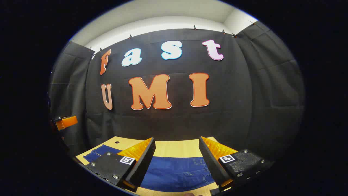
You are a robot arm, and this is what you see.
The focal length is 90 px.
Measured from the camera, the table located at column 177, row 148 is 23.1 in away.
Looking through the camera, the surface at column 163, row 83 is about 25.0 in away.
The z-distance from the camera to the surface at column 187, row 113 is 26.4 in.
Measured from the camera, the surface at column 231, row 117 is 25.8 in away.
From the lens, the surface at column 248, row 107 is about 21.7 in away.
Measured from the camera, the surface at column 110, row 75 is 26.7 in away.
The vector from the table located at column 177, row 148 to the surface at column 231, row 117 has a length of 22.0 in.
